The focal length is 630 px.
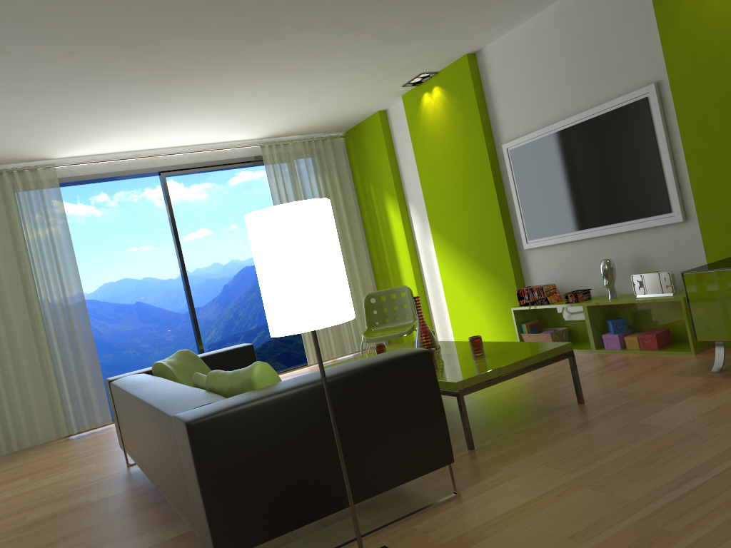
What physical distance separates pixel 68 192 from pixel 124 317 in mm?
2585

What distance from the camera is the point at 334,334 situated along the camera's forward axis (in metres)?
7.32

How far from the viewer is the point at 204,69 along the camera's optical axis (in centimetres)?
458

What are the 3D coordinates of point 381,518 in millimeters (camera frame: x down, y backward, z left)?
(981, -2541, -64)

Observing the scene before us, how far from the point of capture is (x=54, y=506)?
375cm

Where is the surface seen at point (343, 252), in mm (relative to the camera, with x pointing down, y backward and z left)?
(-257, -7483, 257)

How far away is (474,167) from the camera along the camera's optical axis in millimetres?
5780

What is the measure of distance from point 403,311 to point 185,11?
119 inches

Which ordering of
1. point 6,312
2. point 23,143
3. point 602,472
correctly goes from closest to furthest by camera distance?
point 602,472
point 23,143
point 6,312

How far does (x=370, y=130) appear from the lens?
7207mm

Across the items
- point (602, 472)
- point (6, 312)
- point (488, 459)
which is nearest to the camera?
point (602, 472)

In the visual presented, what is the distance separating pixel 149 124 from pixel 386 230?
2871 mm

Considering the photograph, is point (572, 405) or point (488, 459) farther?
point (572, 405)

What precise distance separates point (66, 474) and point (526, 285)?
396cm

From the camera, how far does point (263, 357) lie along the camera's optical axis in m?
13.1

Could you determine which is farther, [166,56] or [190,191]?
[190,191]

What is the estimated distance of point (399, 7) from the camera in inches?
166

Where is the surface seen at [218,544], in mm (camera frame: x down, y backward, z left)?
(903, -2109, 489)

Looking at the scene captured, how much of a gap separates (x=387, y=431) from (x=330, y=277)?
78cm

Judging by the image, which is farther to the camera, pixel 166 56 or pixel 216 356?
pixel 216 356

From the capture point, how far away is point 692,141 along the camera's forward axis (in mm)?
3950

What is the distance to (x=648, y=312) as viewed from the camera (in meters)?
4.55

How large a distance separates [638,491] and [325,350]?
5.18 meters
